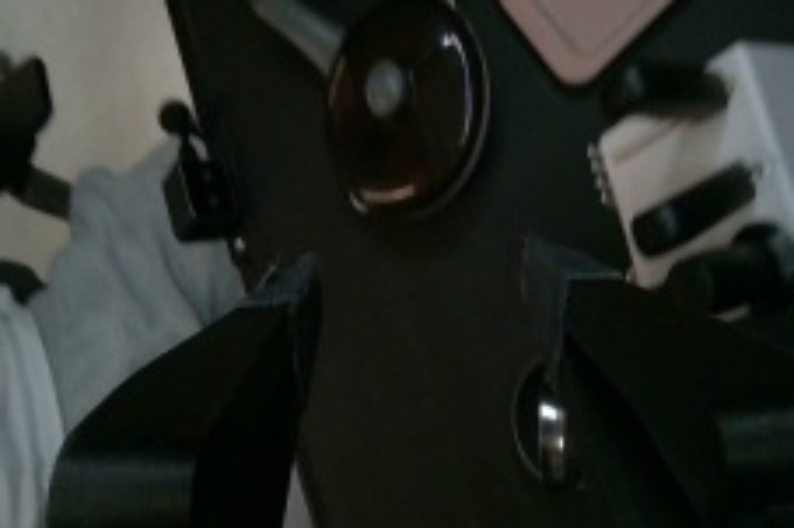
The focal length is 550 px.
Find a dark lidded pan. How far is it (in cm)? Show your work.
Position in the image: (410, 103)
Edge pixels: (330, 104), (471, 34)
Span in the image = √((471 - 330)² + (104 - 34)²) = 157 px
True span ≈ 10.2 cm
Depth = focal length · true span / span in the image = 550 · 10.2 / 157 = 35.7 cm
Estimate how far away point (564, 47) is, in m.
0.351
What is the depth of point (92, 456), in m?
0.072
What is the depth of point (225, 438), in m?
0.081
